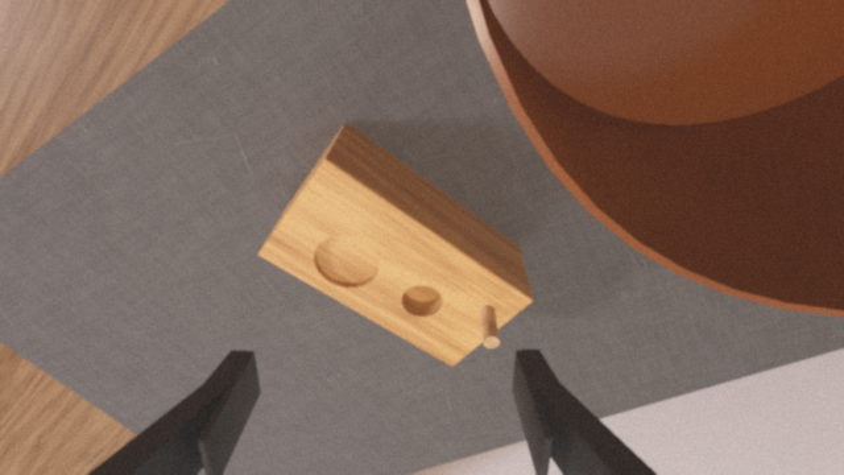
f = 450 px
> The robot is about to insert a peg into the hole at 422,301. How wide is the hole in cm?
1.9
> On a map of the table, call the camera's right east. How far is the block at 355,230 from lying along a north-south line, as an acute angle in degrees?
56
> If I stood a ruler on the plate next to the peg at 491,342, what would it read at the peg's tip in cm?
2.0
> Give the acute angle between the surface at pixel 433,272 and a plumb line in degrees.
90
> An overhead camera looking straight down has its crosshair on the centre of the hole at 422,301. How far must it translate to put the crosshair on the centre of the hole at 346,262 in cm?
3.9
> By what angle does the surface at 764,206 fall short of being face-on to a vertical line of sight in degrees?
88
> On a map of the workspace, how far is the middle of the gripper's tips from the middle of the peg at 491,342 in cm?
4.8
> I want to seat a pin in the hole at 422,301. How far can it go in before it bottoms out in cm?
1.1
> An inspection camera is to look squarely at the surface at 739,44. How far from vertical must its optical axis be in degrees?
0
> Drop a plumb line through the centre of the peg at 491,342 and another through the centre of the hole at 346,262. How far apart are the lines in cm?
6.9
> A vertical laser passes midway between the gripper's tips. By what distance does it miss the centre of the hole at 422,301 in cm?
2.4
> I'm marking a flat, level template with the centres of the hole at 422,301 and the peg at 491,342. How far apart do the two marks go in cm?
3.1
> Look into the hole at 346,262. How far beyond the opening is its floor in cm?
0.4
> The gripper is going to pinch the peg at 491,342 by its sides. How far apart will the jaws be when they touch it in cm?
0.7
